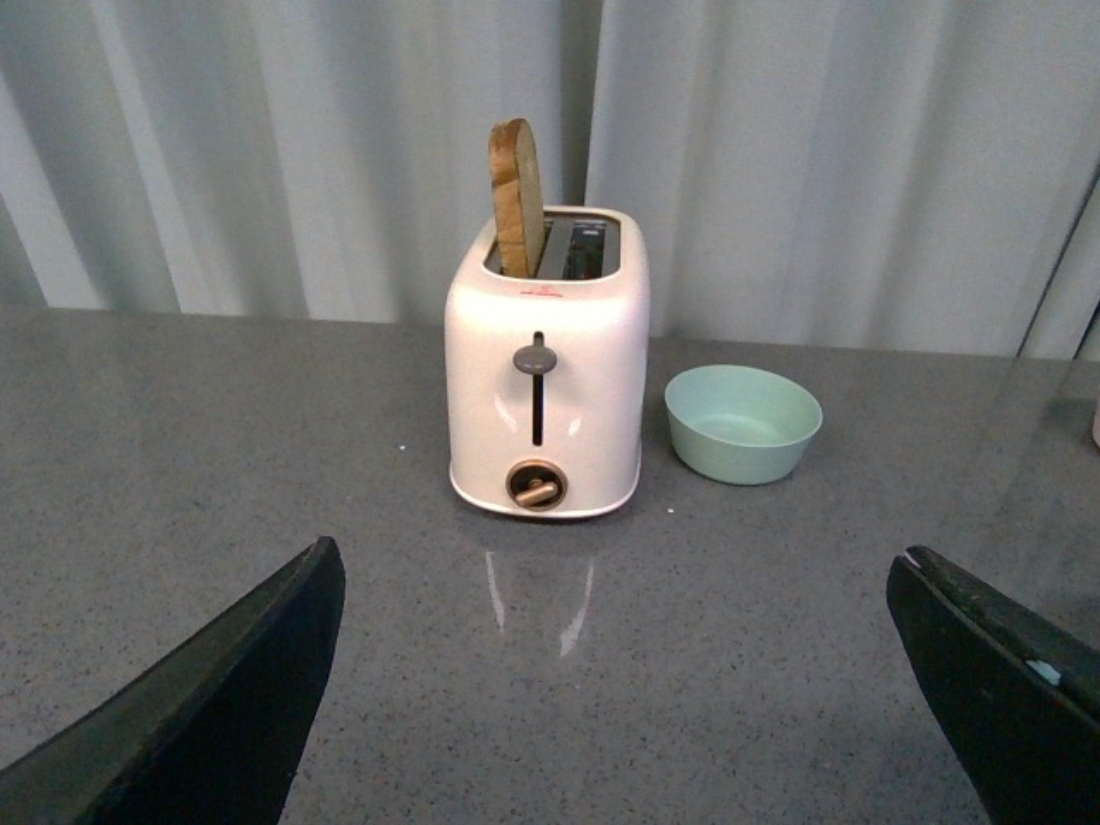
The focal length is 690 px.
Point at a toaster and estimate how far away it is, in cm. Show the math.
Location: (547, 348)
Opposite edges: (446, 363), (645, 363)
Size in pixels = 645 - 446 = 199 px
Real size: about 12.2 cm
Depth = focal length * real size / size in pixels = 690 * 12.2 / 199 = 42.3 cm
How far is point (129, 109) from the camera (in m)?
0.625
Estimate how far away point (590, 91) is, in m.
0.604
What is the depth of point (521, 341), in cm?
39.0
